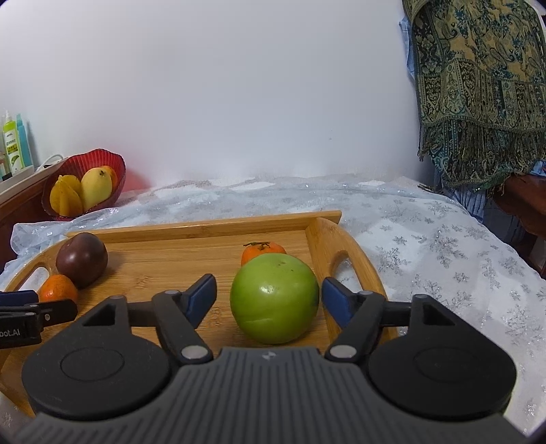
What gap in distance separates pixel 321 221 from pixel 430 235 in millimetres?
149

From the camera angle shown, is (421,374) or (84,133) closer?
(421,374)

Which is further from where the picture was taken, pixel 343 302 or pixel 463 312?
pixel 463 312

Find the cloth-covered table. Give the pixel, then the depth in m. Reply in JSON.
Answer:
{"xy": [443, 246], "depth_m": 0.251}

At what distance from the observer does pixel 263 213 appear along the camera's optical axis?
0.36 m

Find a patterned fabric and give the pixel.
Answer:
[477, 96]

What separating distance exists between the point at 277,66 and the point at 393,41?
298 mm

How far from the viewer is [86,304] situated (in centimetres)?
19.3

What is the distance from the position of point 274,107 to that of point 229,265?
42.3 cm

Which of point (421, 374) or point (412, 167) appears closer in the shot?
point (421, 374)

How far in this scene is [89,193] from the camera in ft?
1.33

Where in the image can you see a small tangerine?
(261, 252)

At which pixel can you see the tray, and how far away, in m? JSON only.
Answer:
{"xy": [164, 260], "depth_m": 0.257}

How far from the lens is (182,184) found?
57.3cm

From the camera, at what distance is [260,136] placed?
56.9cm

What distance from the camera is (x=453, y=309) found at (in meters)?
0.17

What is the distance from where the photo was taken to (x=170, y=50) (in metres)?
0.46

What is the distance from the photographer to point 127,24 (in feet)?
1.36

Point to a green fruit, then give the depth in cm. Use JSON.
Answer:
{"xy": [274, 298], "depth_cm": 13.9}

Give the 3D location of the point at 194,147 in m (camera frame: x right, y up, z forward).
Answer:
(-0.183, 0.172, 0.577)

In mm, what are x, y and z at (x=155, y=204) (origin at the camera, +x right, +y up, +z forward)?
(-208, 26, 428)

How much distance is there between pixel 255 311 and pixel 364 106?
555 mm
